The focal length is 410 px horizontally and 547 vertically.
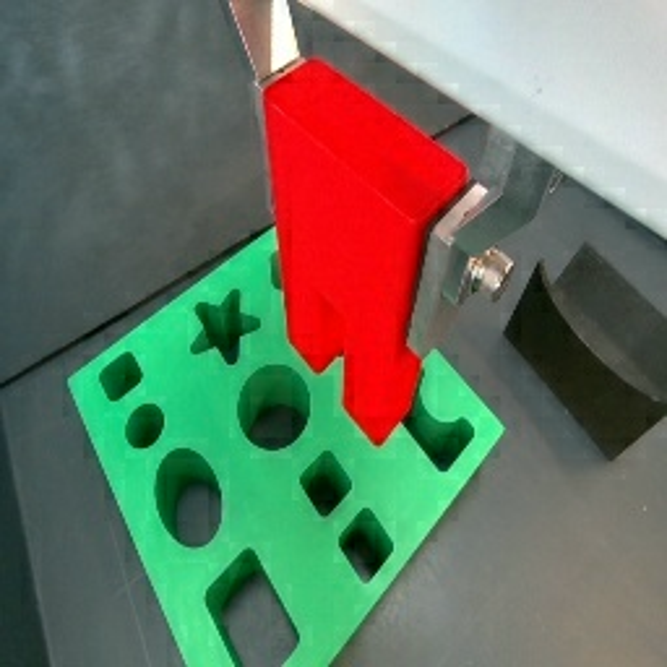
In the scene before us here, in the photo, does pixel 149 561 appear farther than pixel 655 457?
No

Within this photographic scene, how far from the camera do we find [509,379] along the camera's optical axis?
0.37 m

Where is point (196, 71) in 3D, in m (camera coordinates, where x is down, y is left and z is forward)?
(-0.190, 0.123, 0.388)

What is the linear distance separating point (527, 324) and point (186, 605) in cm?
31.7

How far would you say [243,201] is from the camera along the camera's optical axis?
422mm

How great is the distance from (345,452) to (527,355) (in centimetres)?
20.3

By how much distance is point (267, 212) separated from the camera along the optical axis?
1.429ft

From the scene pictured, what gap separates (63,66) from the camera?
0.34 metres

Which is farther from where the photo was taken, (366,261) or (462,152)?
(462,152)

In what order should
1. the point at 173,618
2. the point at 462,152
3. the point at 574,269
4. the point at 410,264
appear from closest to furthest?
1. the point at 410,264
2. the point at 173,618
3. the point at 574,269
4. the point at 462,152

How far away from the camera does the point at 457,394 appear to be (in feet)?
1.00

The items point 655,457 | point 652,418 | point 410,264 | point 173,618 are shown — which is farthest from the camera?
point 655,457

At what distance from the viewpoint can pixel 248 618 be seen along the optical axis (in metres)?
0.28

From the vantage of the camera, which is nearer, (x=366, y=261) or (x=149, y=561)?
(x=366, y=261)

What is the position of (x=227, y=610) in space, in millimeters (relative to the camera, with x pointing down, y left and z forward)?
(143, 68, 282)

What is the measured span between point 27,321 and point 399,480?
33.0 cm

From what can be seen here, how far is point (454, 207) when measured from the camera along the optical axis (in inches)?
4.18

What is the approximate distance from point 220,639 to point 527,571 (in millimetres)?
220

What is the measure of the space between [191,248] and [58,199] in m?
0.12

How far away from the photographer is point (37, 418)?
0.34 m

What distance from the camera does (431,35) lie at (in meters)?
0.07

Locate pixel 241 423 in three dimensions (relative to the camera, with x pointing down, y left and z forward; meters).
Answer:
(0.048, 0.063, 0.302)

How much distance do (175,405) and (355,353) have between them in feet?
0.61
